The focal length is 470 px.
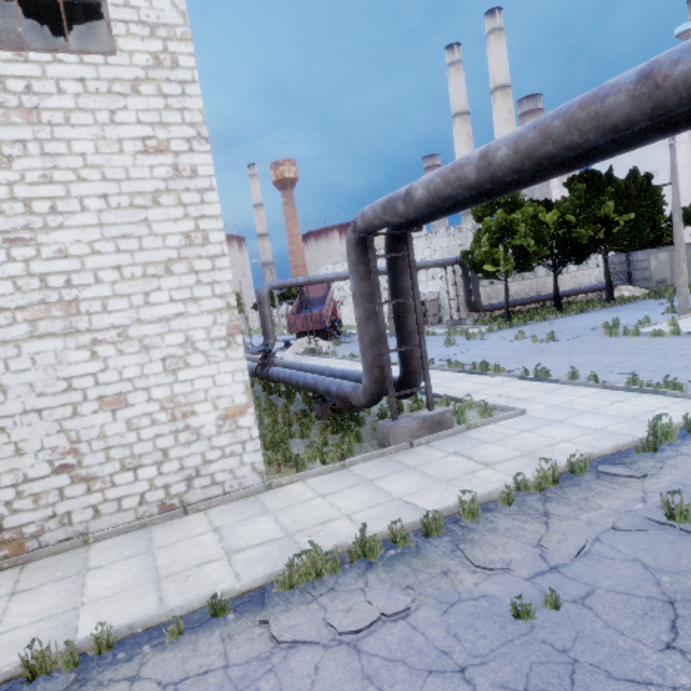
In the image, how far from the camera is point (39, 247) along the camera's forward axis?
7.78m

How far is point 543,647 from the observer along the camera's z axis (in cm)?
456

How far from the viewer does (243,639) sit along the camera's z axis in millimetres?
5042

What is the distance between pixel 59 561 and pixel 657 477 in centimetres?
966

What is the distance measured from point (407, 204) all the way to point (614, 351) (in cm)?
1383

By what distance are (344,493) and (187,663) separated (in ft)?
13.9

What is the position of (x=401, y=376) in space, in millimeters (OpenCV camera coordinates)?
(1320, 774, 11732)

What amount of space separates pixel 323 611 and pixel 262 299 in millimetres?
26162

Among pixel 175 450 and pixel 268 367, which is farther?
pixel 268 367

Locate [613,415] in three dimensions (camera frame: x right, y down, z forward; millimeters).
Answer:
(5981, 1587, 11206)

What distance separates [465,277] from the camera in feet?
127

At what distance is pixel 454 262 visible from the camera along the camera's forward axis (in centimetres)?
3699

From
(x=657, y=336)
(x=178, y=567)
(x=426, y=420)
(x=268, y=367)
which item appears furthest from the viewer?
(x=657, y=336)

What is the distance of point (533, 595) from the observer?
5.31 metres

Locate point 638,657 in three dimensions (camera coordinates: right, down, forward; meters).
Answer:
(2.56, 2.76, 4.34)

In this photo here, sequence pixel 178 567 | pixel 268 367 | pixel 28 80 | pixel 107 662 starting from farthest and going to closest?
pixel 268 367 → pixel 28 80 → pixel 178 567 → pixel 107 662

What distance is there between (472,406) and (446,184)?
716cm

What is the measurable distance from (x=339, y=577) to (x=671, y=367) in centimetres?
1346

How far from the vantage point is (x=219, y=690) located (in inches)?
172

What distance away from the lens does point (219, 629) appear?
17.2 feet

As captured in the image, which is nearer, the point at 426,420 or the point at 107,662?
the point at 107,662

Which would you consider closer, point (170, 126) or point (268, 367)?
point (170, 126)

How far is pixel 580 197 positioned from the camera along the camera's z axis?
3507 cm
